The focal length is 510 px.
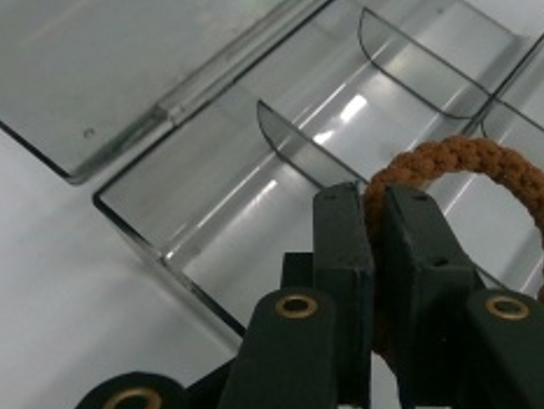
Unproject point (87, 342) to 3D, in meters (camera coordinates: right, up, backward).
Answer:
(-0.058, -0.044, -0.170)

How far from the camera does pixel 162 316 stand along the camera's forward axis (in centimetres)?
17.2

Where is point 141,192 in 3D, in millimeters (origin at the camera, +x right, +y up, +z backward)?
(-38, 4, -156)

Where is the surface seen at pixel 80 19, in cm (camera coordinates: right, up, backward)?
(-7.6, 7.4, -21.1)

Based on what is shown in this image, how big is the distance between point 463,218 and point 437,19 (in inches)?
3.77

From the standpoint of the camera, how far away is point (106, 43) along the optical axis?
203 millimetres

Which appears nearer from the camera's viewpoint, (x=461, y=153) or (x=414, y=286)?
(x=414, y=286)

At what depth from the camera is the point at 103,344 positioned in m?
0.17

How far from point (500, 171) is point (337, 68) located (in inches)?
4.40

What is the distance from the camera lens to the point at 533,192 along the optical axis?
10.0cm

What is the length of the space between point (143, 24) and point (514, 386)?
19.3 centimetres

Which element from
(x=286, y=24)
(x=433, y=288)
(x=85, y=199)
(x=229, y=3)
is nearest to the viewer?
(x=433, y=288)

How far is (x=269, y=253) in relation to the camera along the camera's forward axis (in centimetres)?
17.9

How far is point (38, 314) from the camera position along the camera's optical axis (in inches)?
6.82

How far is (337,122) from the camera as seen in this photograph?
0.20 metres

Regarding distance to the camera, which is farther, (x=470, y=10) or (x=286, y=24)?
(x=470, y=10)

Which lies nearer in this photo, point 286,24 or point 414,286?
point 414,286

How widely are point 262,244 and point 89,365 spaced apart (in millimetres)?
67

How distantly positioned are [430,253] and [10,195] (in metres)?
0.16

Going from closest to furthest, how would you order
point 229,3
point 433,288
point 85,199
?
point 433,288 → point 85,199 → point 229,3

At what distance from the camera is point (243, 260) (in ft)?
0.58

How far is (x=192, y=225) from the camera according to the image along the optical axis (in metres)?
0.18
